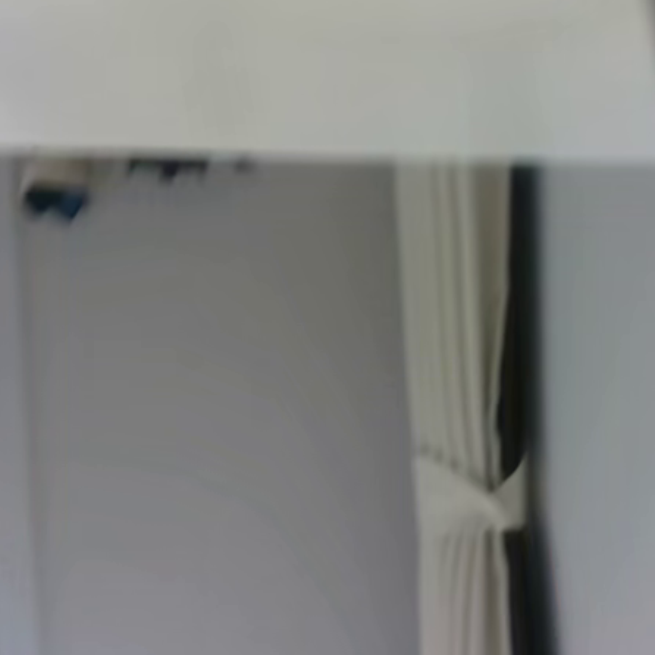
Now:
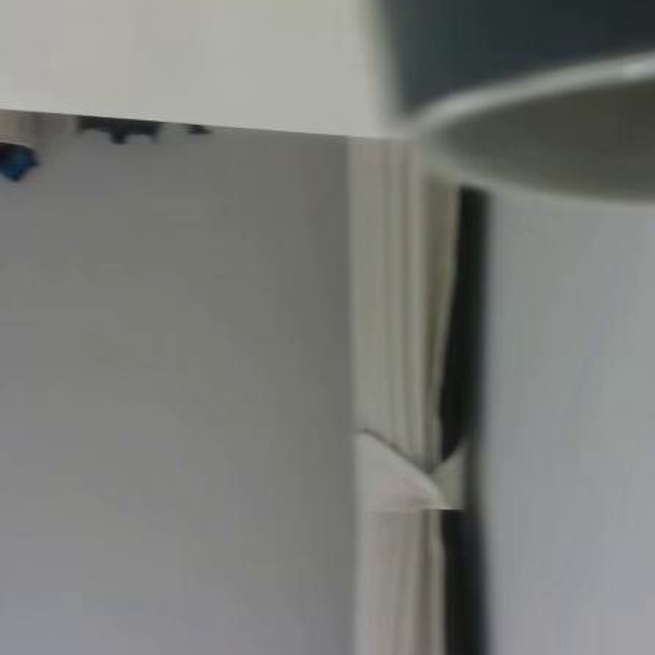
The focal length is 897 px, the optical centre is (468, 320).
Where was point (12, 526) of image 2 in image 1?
[81, 564]
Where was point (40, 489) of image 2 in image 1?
[106, 526]
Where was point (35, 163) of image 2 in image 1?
[87, 205]
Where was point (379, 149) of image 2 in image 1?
[422, 168]
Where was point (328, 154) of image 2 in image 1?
[370, 178]
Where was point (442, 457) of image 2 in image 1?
[503, 475]
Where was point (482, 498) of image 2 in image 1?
[545, 513]
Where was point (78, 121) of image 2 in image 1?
[127, 163]
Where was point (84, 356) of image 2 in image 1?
[143, 391]
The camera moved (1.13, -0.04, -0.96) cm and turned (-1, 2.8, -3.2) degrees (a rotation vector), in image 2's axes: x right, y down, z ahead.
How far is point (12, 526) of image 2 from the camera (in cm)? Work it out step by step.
Match in image 1: (81, 564)
Lens distortion: small
Corrected for the turn = (81, 564) rotated by (1, -2.8, 3.2) degrees = (17, 529)
Shift in x = 17 - 12 = 5 px, too small to triangulate
Depth: about 126.8 cm
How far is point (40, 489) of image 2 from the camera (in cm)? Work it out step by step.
Match in image 1: (106, 526)
Lens distortion: small
Corrected for the turn = (106, 526) rotated by (1, -2.8, 3.2) degrees = (45, 492)
Shift in x = 45 - 40 = 5 px, too small to triangulate
Depth: about 127.7 cm
